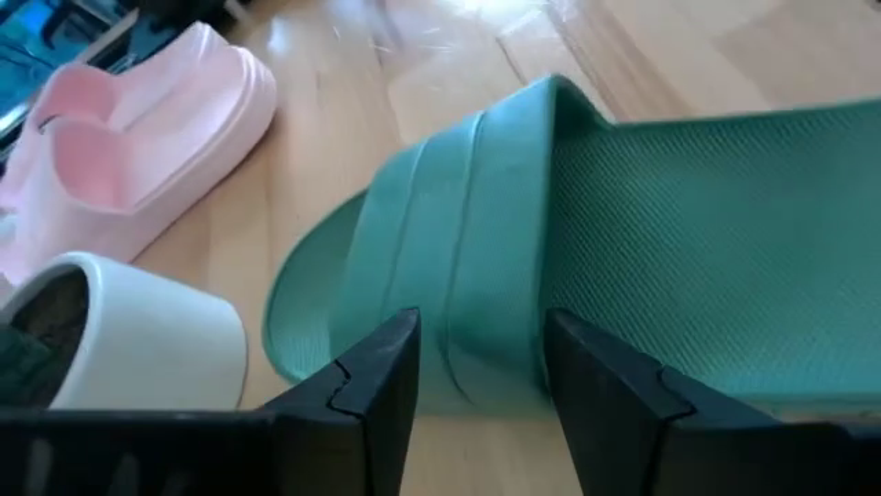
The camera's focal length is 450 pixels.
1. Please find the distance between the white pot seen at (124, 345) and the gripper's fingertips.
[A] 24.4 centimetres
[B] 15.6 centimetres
[B]
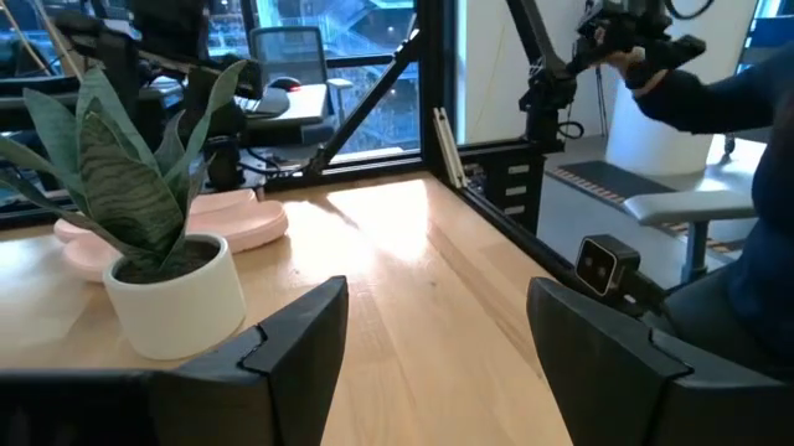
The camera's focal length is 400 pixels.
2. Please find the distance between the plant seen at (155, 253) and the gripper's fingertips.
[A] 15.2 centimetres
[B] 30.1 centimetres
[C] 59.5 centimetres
[B]
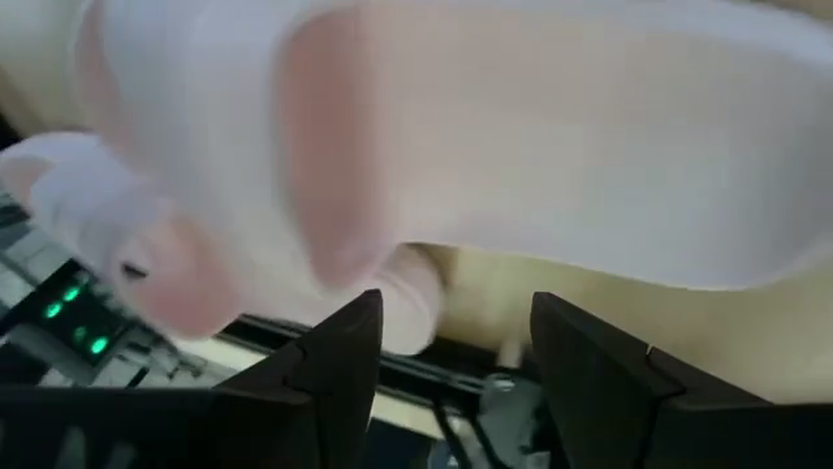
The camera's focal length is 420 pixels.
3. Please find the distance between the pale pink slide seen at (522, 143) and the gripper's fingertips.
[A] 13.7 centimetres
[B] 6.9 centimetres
[B]
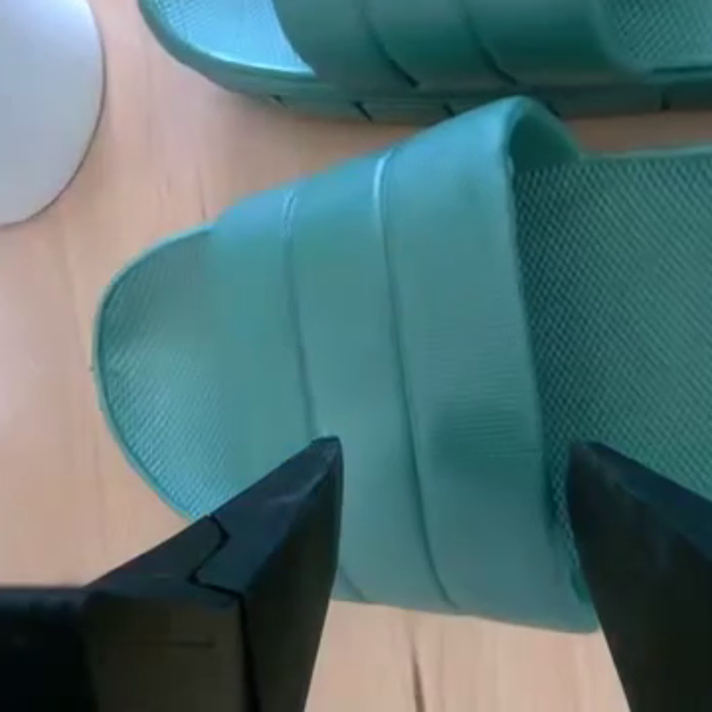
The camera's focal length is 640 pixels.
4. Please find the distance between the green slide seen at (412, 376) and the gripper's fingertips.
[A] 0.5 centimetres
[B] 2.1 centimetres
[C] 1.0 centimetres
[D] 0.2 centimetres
[B]
